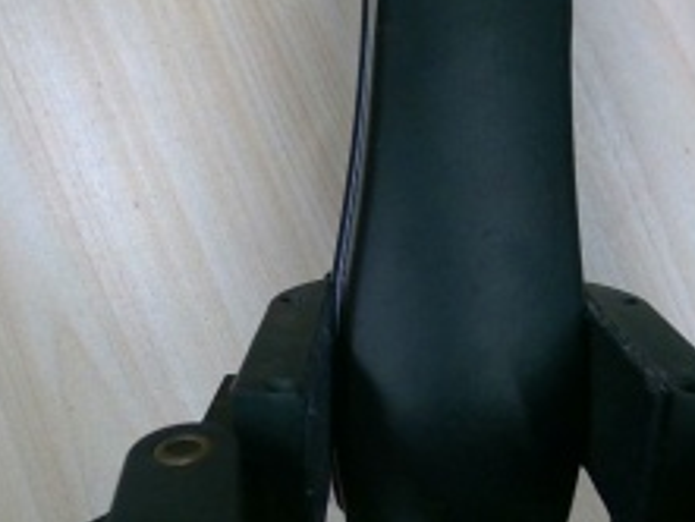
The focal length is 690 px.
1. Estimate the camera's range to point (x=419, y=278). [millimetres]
Around 88mm.
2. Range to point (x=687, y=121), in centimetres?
18.6cm or so.
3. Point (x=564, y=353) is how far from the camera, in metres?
I'd say 0.088m.
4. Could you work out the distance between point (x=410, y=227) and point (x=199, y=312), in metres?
It comes to 0.110m.
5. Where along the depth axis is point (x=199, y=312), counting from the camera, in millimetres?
187mm, roughly.
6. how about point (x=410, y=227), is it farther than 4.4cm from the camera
Yep.
